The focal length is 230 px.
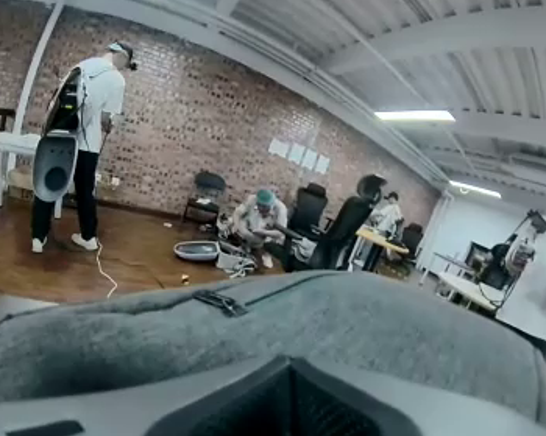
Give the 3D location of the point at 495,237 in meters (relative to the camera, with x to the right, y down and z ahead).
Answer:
(4.850, 0.340, 3.891)

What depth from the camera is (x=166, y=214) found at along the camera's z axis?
324.3 cm

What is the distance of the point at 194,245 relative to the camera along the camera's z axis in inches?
98.87

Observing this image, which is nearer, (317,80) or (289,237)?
(289,237)

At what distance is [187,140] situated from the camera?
307.1cm

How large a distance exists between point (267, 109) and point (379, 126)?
2.135 metres

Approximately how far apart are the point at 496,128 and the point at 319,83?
2.608 m

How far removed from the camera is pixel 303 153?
3.830 m

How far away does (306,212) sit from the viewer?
349.6cm

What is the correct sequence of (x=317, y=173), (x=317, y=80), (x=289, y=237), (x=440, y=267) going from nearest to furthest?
(x=289, y=237)
(x=317, y=80)
(x=317, y=173)
(x=440, y=267)

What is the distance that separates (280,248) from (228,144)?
2.140 metres

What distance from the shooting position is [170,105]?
2830 mm

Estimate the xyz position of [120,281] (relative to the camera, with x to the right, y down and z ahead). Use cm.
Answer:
(-120.2, 47.6, 164.4)

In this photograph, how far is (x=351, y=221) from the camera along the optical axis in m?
1.478

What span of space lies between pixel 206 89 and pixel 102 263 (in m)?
2.480

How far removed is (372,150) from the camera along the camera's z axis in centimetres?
439.4

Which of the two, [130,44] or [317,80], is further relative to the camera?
[317,80]

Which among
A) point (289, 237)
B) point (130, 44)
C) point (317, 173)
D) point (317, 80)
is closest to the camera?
point (289, 237)

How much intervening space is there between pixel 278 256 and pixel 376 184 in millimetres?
875

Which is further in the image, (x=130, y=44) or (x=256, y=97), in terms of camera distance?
(x=256, y=97)

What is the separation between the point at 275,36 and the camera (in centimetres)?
298.7

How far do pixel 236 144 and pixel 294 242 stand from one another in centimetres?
223.5

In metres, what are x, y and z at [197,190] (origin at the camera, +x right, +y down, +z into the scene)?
(-1.095, -0.401, 3.344)
